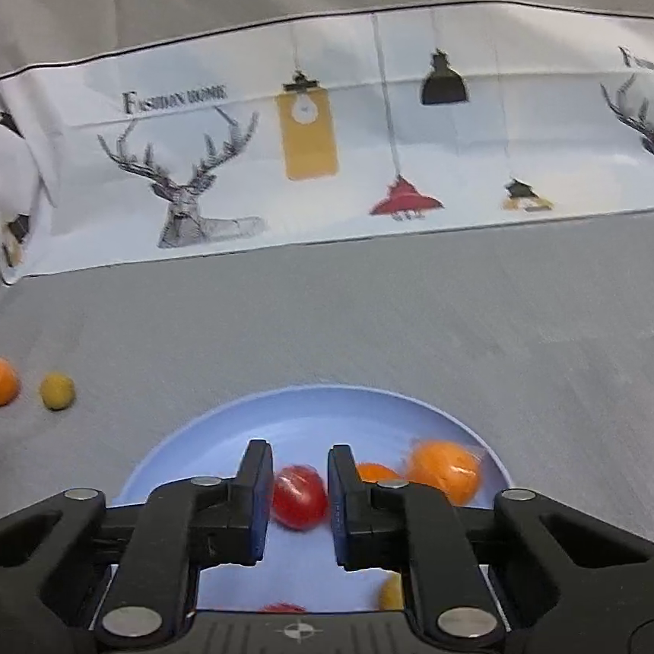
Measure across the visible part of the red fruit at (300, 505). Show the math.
True span ≈ 3.3 cm
Edge pixels: (300, 465), (300, 530)
Span in the image = 530 - 465 = 65 px
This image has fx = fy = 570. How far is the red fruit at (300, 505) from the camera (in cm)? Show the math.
Depth = focal length * true span / span in the image = 570 * 3.3 / 65 = 28.9 cm
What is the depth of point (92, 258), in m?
0.617
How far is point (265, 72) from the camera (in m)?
0.635
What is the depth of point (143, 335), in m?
0.468
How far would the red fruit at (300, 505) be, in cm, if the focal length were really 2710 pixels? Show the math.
Depth = focal length * true span / span in the image = 2710 * 3.3 / 65 = 137.6 cm
